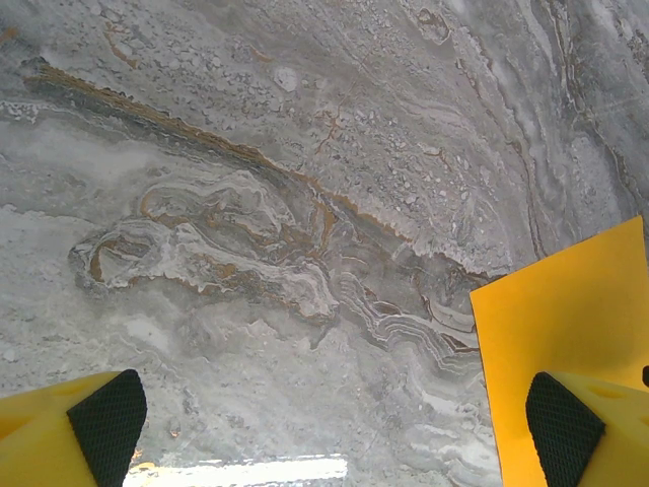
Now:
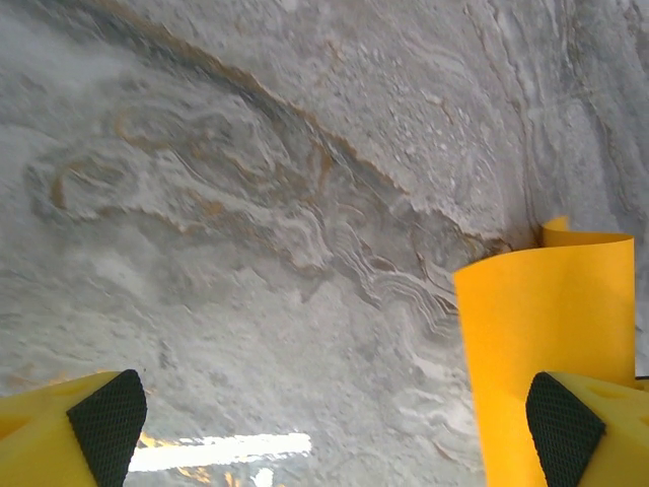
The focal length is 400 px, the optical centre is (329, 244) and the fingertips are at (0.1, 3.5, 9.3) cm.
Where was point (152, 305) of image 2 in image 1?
[176, 358]
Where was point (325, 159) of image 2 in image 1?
[327, 217]
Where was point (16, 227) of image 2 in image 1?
[63, 299]
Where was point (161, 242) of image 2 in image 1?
[183, 303]
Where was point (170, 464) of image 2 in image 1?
out of view
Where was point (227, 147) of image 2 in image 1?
[238, 215]
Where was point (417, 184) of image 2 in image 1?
[418, 230]
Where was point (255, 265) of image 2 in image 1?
[266, 317]
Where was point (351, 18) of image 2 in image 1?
[347, 88]
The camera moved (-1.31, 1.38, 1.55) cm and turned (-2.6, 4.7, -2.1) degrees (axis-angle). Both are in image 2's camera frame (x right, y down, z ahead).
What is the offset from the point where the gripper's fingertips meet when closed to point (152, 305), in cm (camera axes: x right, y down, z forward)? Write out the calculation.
Same point in image 1: (176, 358)
Lens distortion: small
With the camera's turn undone = (176, 358) rotated by (2.6, -4.7, 2.1) degrees = (135, 336)
Shift in y = 336 − 305 = 31 px
Pixels from centre = 336 − 244 = 92 px
Depth = (focal length × move down − pixels from centre × move ahead) / shift = (400 × 1.38 − 92 × 1.55) / 31 = (552 − 142.6) / 31 = 409.4 / 31 = 13.2 cm
Right of the camera = (x − centre x) × depth / focal length = (152 − 329) × 13.2 / 400 = -5.8 cm
Down from the camera = (y − centre y) × depth / focal length = (305 − 244) × 13.2 / 400 = 2.0 cm
Offset = (right, down, depth) − fingertips = (-5.8, 2.0, 13.2) − (0.1, 3.5, 9.3) = (-5.9, -1.5, 3.9) cm
Between the fingers? no
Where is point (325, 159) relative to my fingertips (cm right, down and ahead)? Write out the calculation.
Same point in image 1: (327, 217)
Lens distortion: small
With the camera's turn undone = (327, 217) rotated by (2.6, -4.7, 2.1) degrees = (295, 198)
Shift in y = 198 − 159 = 39 px
Pixels from centre = 198 − 244 = -46 px
Depth = (focal length × move down − pixels from centre × move ahead) / shift = (400 × 1.38 − (-46) × 1.55) / 39 = (552 − (-71.3)) / 39 = 623.3 / 39 = 16.0 cm
Right of the camera = (x − centre x) × depth / focal length = (325 − 329) × 16.0 / 400 = -0.2 cm
Down from the camera = (y − centre y) × depth / focal length = (159 − 244) × 16.0 / 400 = -3.4 cm
Offset = (right, down, depth) − fingertips = (-0.2, -3.4, 16.0) − (0.1, 3.5, 9.3) = (-0.3, -6.9, 6.7) cm
Between the fingers? no
